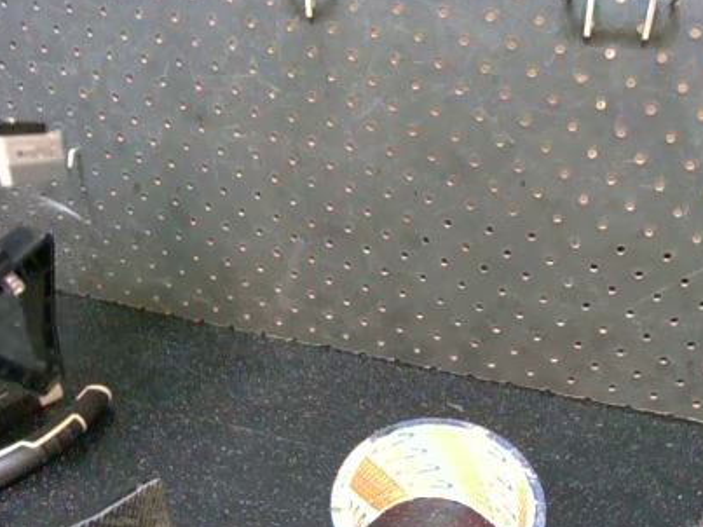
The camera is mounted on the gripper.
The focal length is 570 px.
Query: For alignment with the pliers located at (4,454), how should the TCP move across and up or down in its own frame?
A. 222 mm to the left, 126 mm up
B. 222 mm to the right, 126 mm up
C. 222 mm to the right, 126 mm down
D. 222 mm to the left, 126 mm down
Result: D.
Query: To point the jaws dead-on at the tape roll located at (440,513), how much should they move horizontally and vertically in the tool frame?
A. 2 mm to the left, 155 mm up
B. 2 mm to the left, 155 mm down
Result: B.
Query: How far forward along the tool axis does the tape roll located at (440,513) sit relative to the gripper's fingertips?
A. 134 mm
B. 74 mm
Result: A.
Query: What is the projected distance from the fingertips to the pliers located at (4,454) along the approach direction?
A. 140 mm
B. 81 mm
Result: A.
